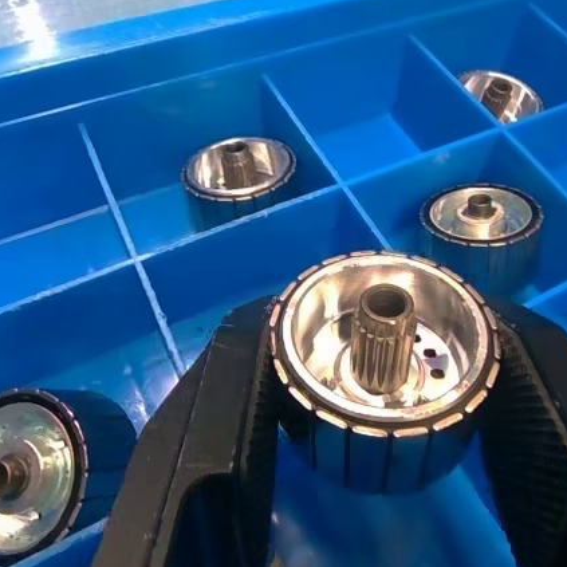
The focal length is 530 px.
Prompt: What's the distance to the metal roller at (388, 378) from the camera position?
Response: Maybe 8 centimetres.

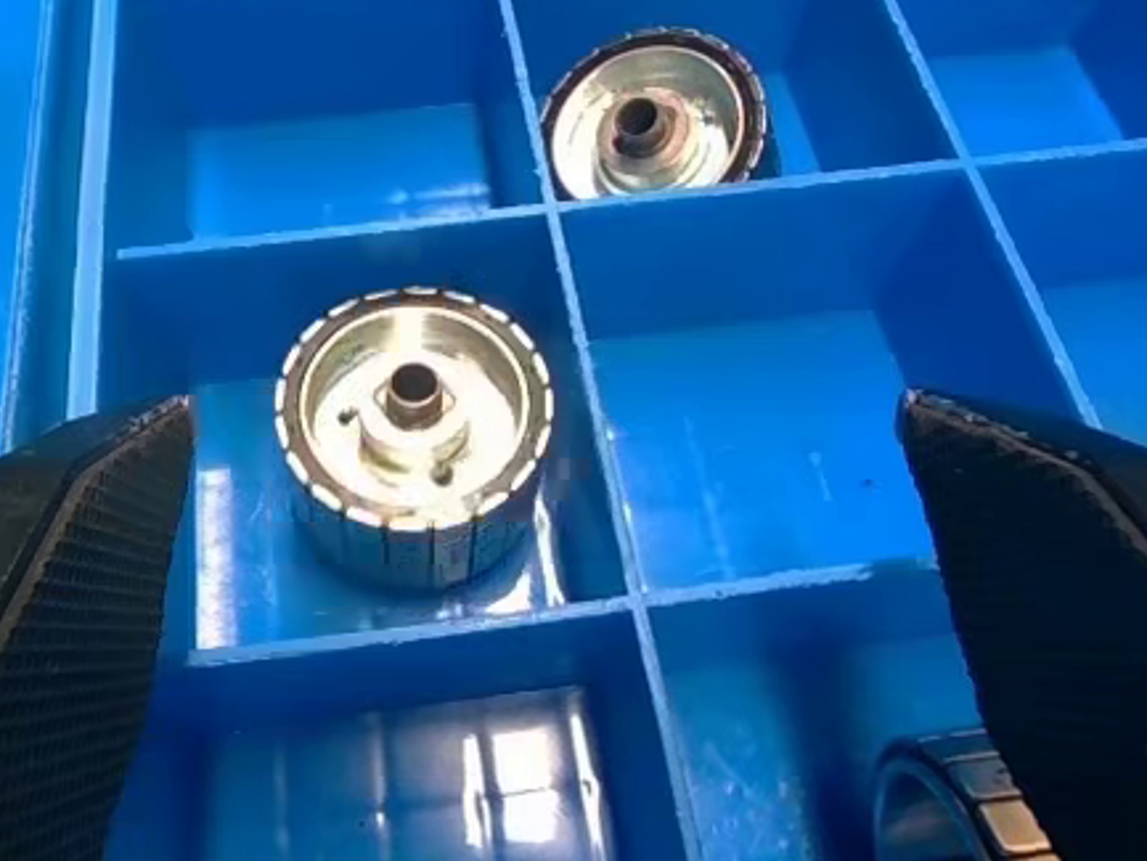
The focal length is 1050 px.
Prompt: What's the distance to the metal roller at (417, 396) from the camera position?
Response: Maybe 14 centimetres.

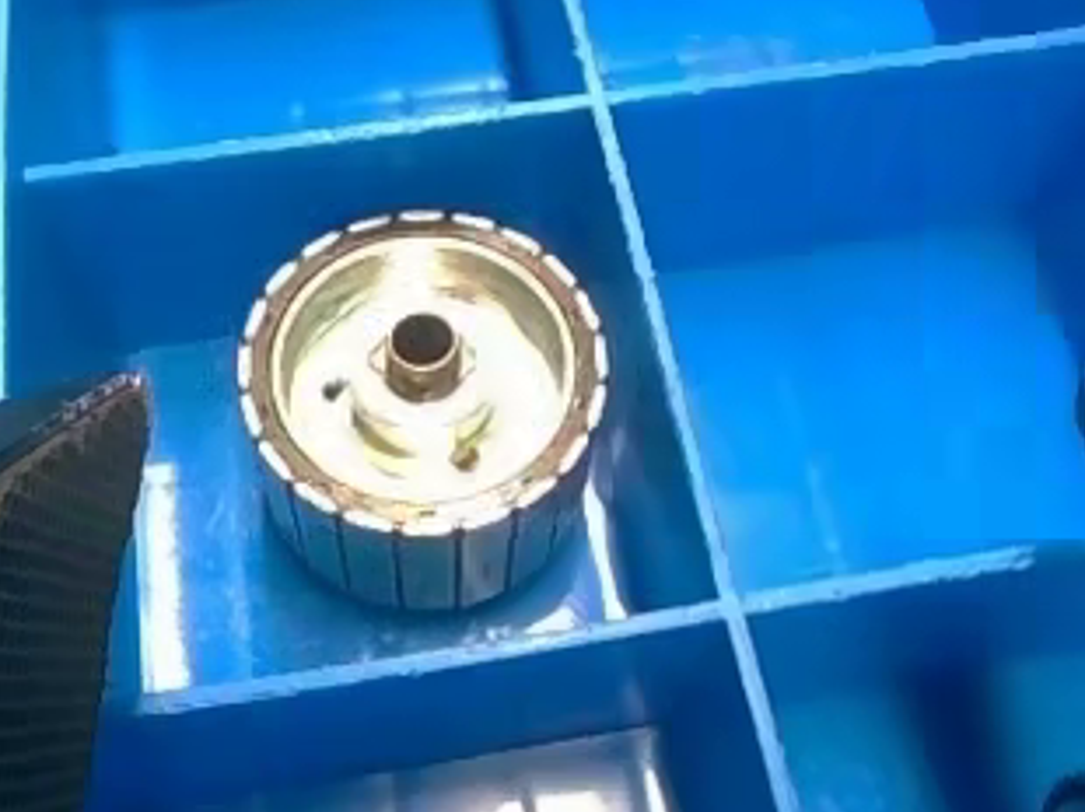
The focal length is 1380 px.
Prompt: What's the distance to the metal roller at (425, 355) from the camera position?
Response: Maybe 14 centimetres.

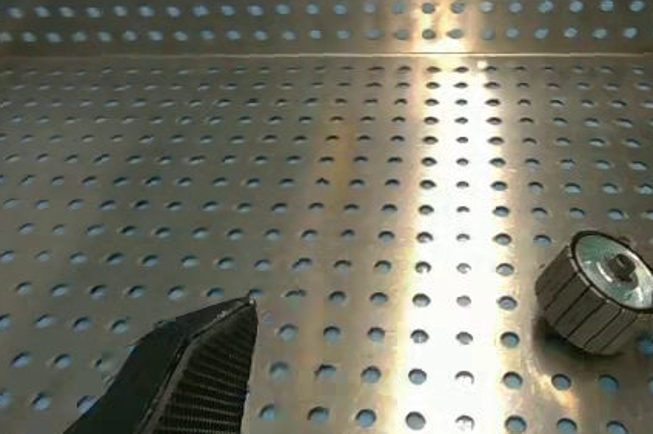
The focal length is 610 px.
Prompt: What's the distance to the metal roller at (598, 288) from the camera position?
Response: Maybe 18 centimetres.

